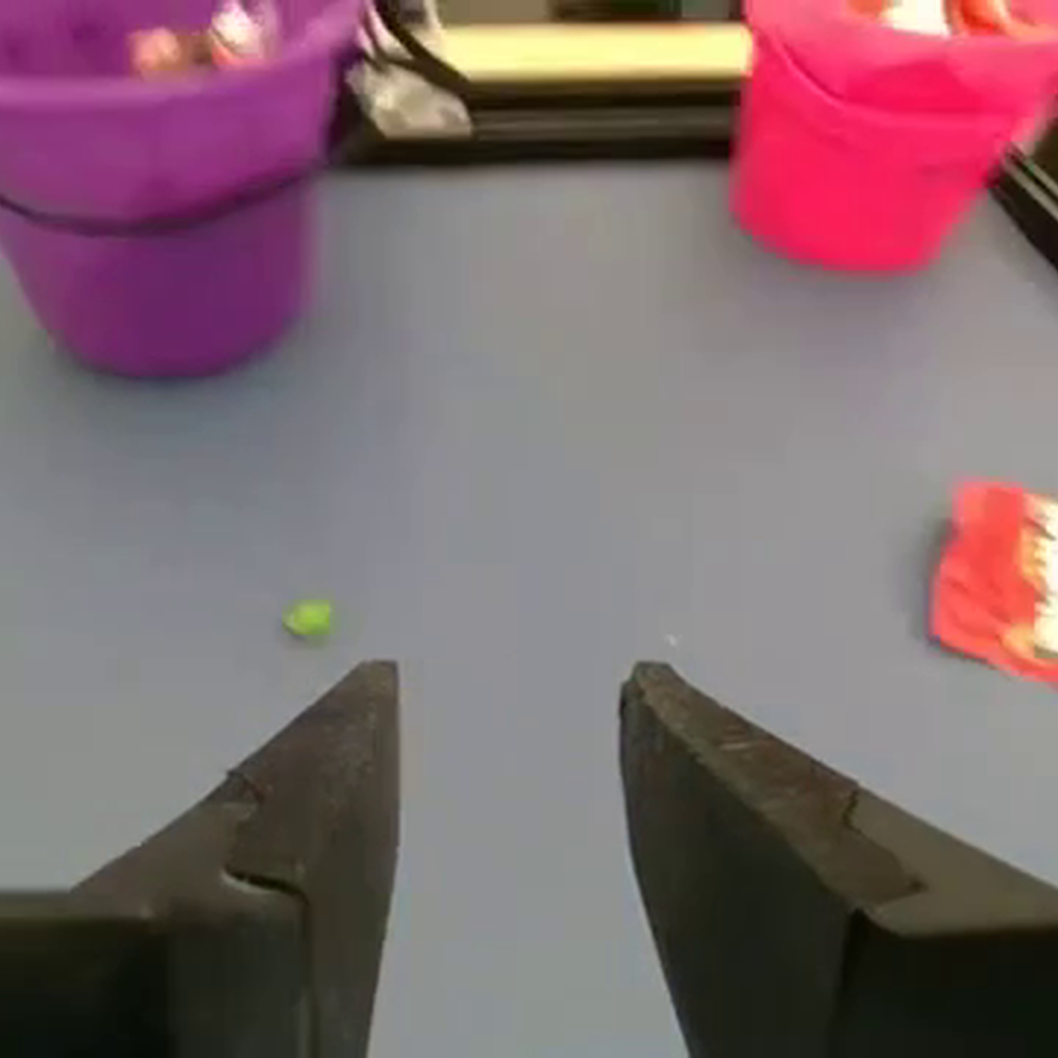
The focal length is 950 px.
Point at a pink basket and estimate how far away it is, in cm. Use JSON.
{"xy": [865, 177], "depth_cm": 42.1}
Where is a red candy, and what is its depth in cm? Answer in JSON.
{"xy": [1053, 586], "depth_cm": 32.2}
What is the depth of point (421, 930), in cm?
25.1
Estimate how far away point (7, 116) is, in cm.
27.6
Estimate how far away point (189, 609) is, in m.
0.317
